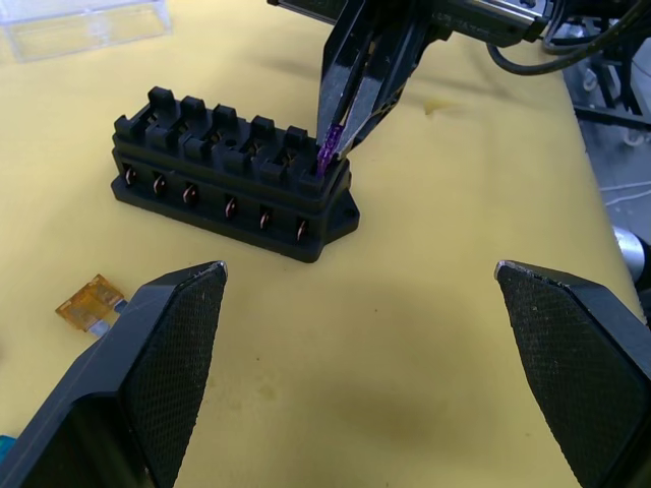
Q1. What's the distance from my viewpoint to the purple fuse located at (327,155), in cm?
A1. 15.3

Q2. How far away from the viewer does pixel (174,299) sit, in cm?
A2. 7.4

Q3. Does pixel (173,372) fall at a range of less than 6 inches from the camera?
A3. yep

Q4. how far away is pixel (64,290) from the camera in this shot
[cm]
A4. 14.7

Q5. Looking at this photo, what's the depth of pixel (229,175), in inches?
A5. 6.3

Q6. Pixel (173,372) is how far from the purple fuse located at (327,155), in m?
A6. 0.104

